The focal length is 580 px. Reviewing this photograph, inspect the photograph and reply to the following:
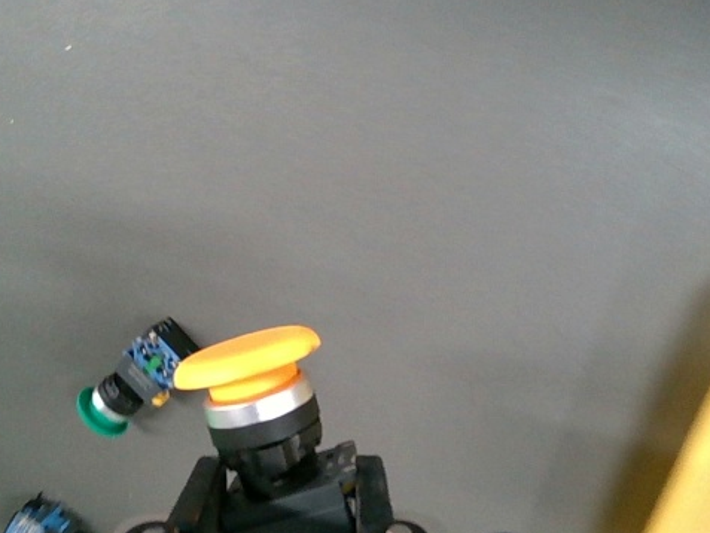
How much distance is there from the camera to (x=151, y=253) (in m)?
0.357

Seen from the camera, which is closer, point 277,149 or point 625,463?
point 277,149

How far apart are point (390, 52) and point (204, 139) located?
0.118m

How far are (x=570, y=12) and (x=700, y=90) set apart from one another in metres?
0.080

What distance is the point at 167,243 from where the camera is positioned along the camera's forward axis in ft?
1.165

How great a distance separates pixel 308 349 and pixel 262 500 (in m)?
0.041

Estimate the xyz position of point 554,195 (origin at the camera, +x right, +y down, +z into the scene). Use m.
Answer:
(0.112, -0.040, 0.335)

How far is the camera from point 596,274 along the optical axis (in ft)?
1.121

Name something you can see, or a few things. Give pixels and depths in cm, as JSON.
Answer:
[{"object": "yellow-capped button", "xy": [267, 426], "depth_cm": 14.1}]

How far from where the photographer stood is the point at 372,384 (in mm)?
365

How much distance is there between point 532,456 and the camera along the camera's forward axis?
367 millimetres

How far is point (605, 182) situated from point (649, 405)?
0.453 ft

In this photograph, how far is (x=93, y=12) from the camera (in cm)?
33.2

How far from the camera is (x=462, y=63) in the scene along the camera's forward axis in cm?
32.5

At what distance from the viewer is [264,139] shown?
1.113 ft

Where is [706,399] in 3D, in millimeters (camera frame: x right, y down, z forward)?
(208, 79, 351)

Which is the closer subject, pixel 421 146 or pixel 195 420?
pixel 421 146
